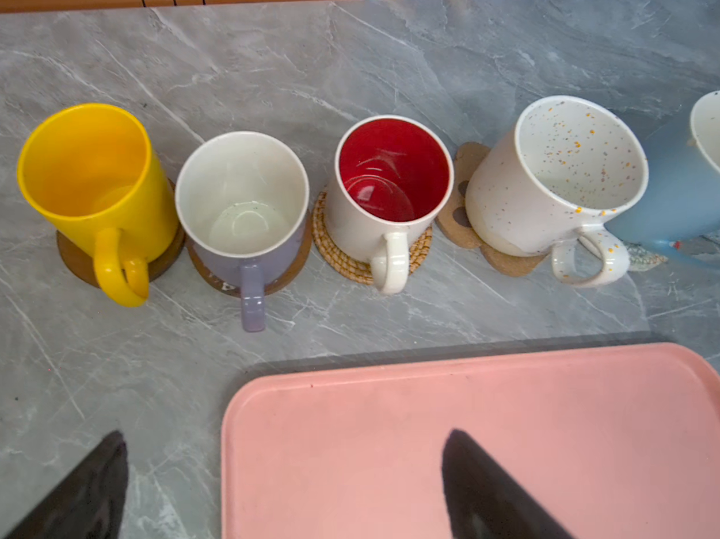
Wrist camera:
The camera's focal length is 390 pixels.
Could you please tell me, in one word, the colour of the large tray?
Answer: Pink
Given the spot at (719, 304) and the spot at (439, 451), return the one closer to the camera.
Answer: The spot at (439, 451).
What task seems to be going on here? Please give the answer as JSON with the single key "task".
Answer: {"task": "moving mugs between coasters and a tray"}
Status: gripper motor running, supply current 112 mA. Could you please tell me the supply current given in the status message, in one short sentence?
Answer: The supply current is 112 mA.
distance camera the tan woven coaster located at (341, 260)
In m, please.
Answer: Roughly 0.34 metres.
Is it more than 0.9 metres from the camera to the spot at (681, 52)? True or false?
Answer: False.
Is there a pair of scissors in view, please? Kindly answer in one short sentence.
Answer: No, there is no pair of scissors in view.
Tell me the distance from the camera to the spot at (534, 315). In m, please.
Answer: Roughly 0.36 metres.
